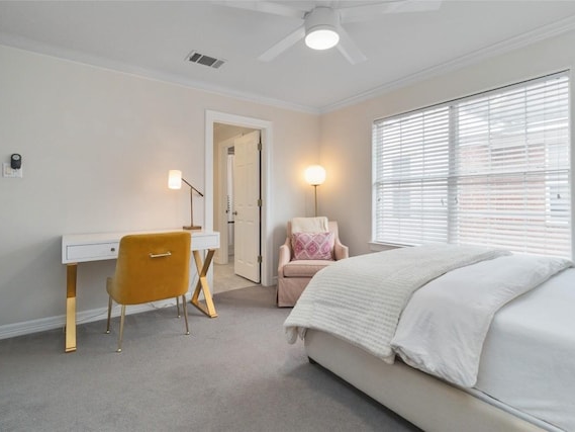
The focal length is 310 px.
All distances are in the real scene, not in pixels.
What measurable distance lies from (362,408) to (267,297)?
2.06 meters

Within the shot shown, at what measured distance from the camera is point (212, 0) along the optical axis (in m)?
1.69

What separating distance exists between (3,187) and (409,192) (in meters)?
3.82

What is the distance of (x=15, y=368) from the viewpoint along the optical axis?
2014 millimetres

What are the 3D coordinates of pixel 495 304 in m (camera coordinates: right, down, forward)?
(0.85, 0.36, 1.25)

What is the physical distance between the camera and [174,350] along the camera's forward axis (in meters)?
2.29

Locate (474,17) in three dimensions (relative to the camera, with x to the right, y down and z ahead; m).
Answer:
(1.37, -1.45, 2.26)

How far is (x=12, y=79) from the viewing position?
2.48 metres

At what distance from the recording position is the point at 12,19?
224 cm

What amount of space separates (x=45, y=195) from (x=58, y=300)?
3.07ft

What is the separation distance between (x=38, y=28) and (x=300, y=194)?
313 centimetres

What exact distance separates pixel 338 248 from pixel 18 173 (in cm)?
314

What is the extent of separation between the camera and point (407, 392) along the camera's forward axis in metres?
1.42

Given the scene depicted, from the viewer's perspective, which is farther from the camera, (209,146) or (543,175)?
(209,146)

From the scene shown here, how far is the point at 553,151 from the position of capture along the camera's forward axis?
95.9 inches

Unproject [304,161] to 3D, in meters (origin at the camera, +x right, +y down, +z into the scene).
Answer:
(0.24, -0.78, 4.37)

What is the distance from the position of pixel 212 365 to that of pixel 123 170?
206 centimetres

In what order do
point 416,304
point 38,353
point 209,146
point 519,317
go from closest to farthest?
1. point 519,317
2. point 416,304
3. point 38,353
4. point 209,146

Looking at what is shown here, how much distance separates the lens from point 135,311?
10.1 feet

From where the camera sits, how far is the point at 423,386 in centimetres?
136

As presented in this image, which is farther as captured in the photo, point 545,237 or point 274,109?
point 274,109

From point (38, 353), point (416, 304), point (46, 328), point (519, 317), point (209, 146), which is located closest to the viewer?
point (519, 317)

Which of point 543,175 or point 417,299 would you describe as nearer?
point 417,299
